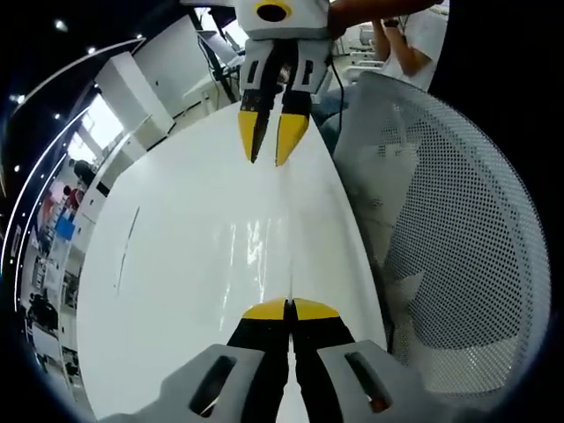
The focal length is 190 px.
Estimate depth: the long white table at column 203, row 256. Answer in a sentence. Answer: The depth is 29.2 centimeters.
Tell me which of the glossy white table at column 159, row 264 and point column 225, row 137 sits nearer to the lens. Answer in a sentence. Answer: That's the glossy white table at column 159, row 264.
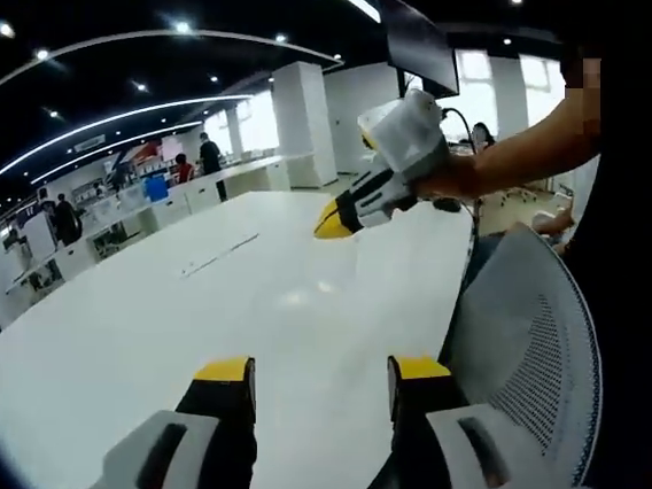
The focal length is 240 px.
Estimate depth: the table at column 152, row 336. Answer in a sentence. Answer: The depth is 35.1 centimeters.
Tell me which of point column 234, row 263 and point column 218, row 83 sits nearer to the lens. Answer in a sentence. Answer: That's point column 234, row 263.
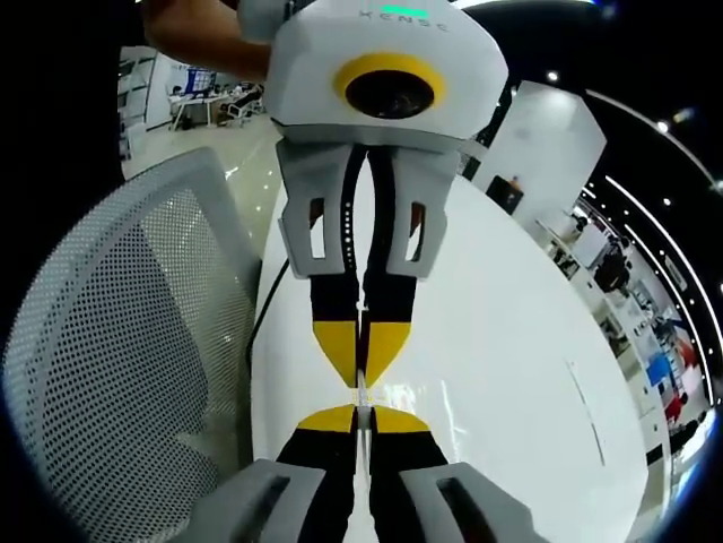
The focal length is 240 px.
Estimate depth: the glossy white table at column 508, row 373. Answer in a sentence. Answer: The depth is 29.9 centimeters.
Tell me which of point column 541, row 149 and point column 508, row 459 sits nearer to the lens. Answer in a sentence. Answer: That's point column 508, row 459.
